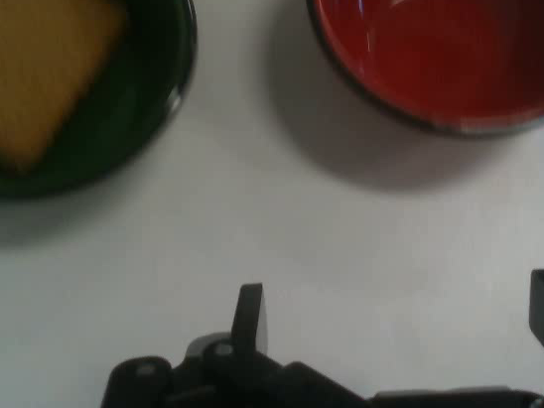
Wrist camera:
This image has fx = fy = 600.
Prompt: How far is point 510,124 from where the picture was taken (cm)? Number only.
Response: 27.2

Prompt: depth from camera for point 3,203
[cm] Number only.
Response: 32.2

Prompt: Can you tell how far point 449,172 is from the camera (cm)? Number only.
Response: 33.1

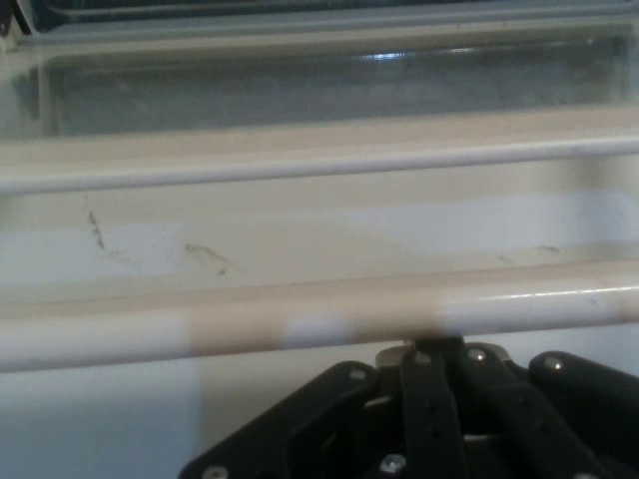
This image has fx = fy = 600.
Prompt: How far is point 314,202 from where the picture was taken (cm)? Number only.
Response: 35.1

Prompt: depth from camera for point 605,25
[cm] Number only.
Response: 37.3

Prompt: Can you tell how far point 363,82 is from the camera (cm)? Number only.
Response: 39.4

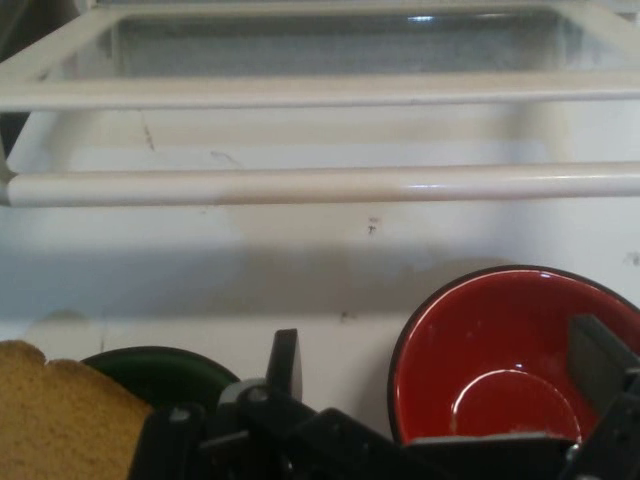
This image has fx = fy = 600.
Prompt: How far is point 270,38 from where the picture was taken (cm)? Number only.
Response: 52.2

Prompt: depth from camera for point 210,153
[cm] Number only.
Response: 47.0

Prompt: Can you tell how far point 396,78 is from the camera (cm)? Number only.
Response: 31.2

